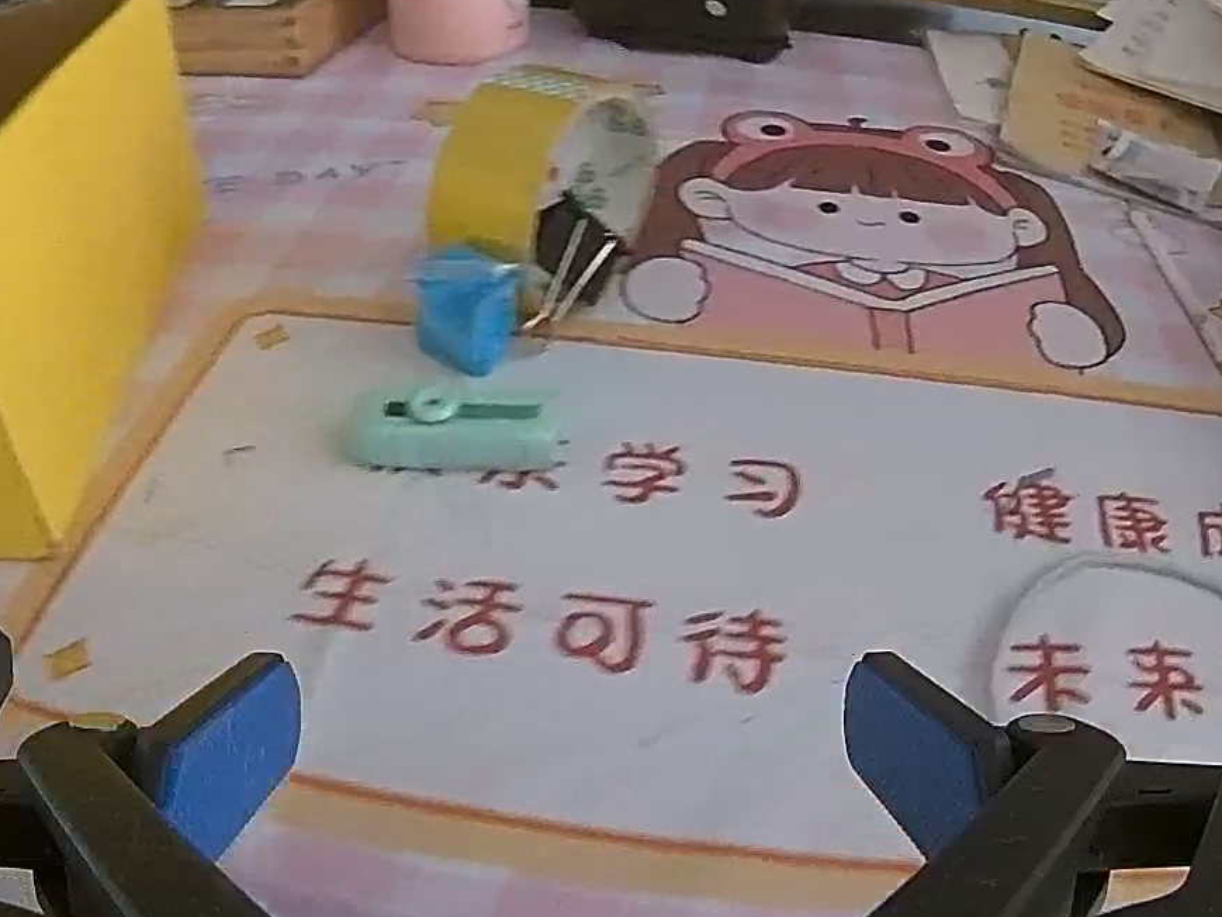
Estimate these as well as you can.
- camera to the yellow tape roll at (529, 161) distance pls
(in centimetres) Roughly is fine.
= 34
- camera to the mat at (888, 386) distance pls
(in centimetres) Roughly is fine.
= 36
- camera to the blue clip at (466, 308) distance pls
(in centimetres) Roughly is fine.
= 35
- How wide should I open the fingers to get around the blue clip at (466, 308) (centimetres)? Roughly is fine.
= 4
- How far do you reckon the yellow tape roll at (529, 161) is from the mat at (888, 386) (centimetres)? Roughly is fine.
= 15
